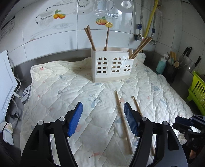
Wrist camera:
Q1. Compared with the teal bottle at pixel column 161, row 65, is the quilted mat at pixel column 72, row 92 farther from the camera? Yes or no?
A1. no

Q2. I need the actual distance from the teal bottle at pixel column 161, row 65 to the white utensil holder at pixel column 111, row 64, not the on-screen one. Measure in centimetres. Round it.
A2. 44cm

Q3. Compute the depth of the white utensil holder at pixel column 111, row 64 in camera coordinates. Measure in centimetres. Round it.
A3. 31cm

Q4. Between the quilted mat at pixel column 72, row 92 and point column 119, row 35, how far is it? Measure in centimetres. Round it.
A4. 42cm

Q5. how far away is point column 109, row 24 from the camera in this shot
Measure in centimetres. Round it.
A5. 35cm

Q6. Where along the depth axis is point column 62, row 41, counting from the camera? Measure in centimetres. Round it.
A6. 33cm

